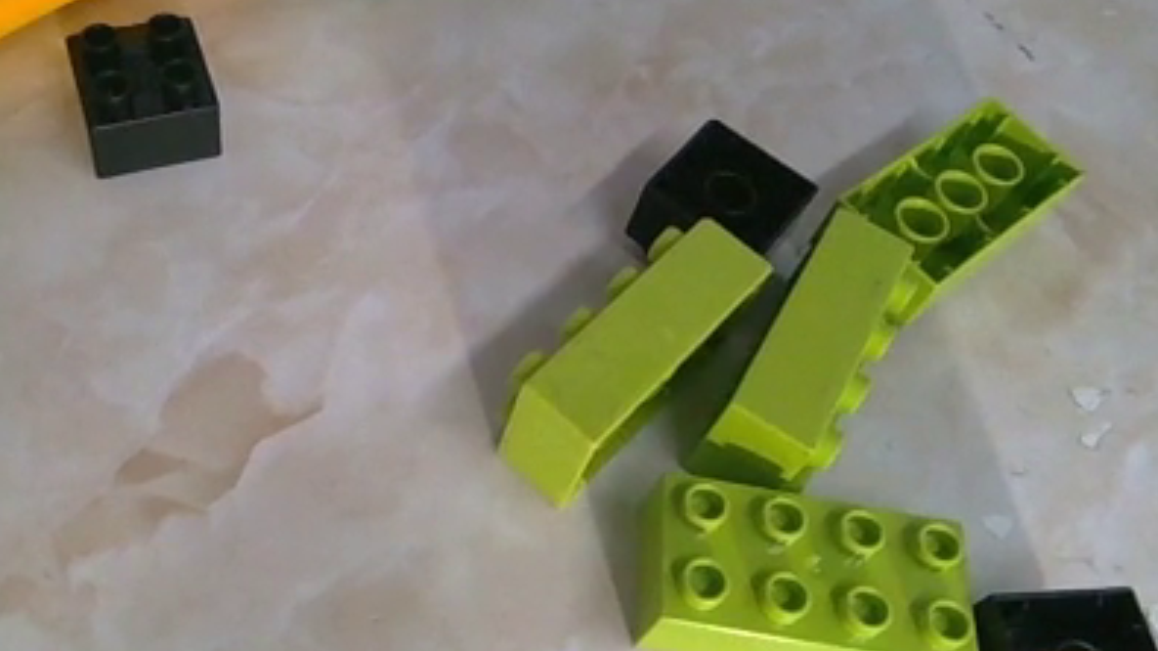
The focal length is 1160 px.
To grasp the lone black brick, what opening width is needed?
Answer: It measures about 30mm.
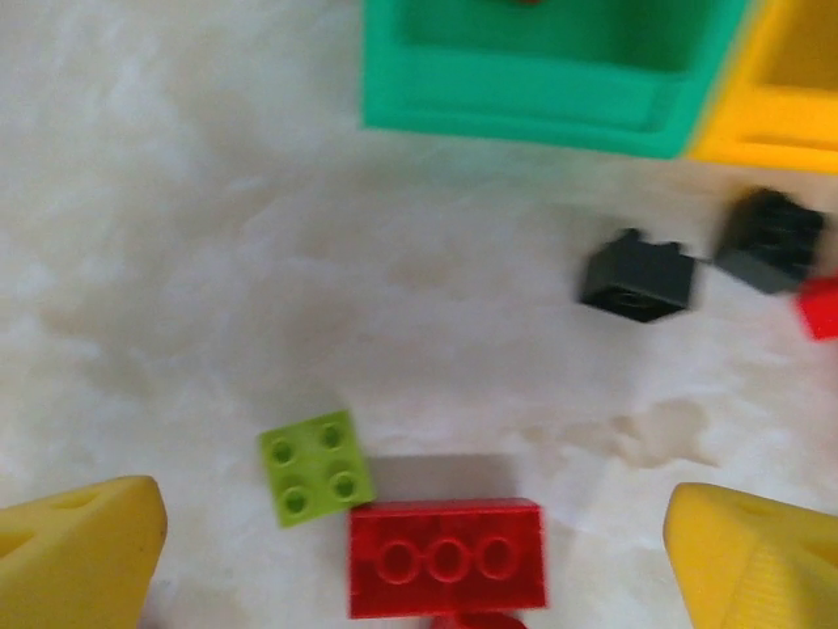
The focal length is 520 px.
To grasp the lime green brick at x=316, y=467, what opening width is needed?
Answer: It measures about 32mm.
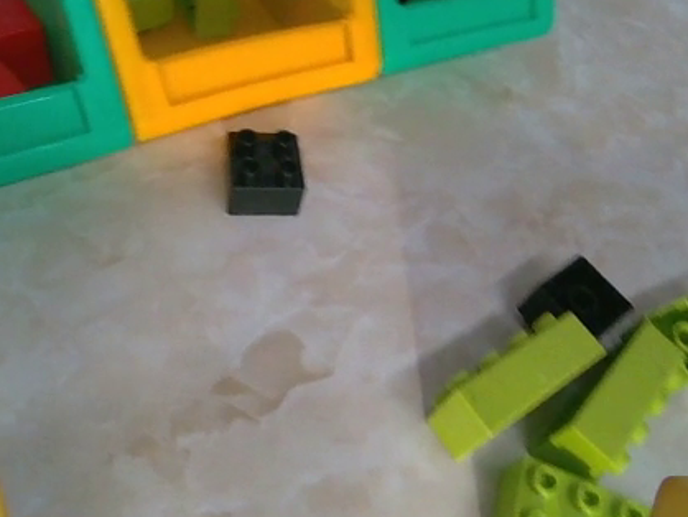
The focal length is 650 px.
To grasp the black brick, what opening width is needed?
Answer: It measures about 31mm.
